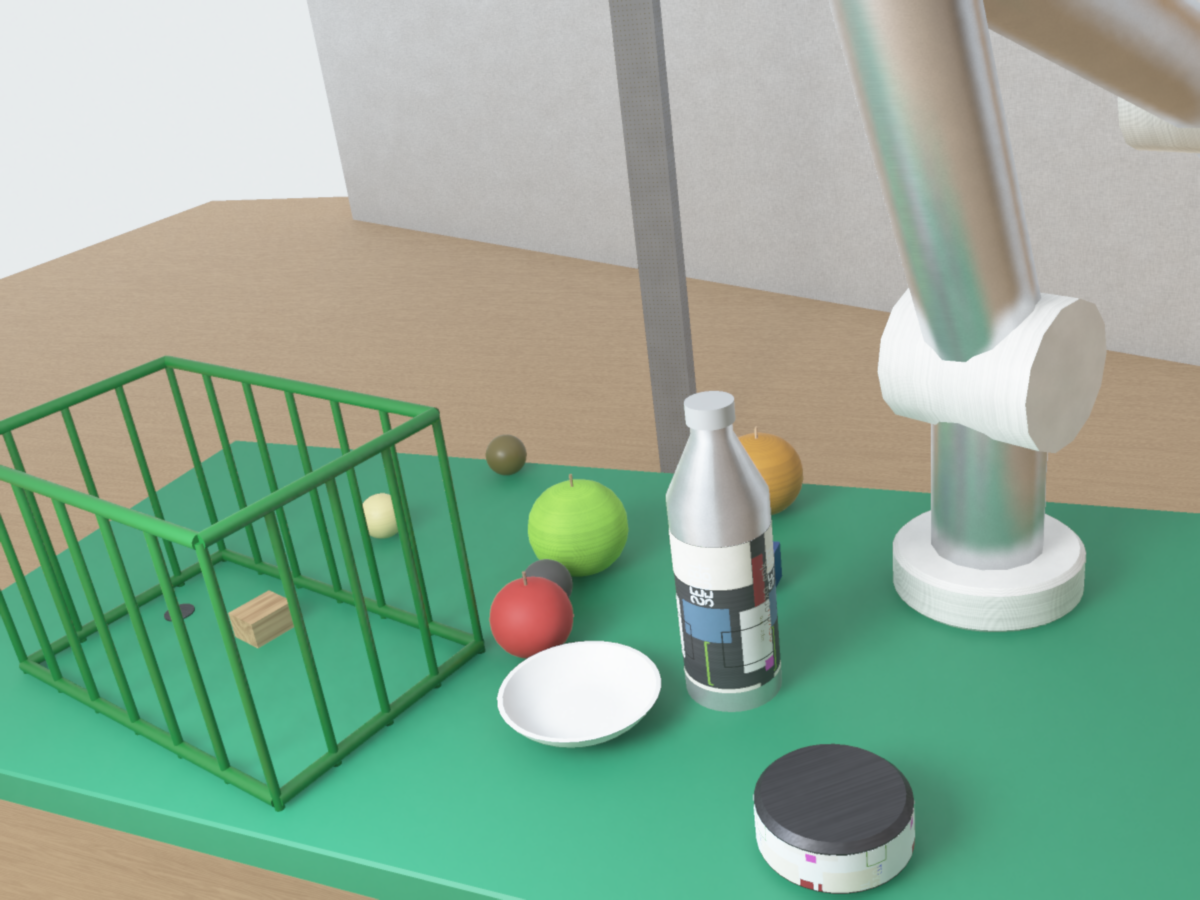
Q1. Find the depth of the ball at (380, 516). (in centimeters) Number only.
A1. 100.4

Q2. Length of the straight line joining the ball at (380, 516) and the bottle at (723, 563) in centimeters? Number only.
A2. 40.5

Q3. What's the depth to the bottle at (723, 563) in centimeters? Number only.
A3. 70.0

Q4. Check if the bowl at (579, 693) is closer to camera than the surface at (237, 527). True or false?
A4. False

Q5. How far does the block at (261, 619) sit from the bowl at (579, 693) in centimeters? Number only.
A5. 27.0

Q6. Could you tell me how far apart the surface at (237, 527) and the surface at (635, 301) really are in centimeters? Number only.
A6. 334.7

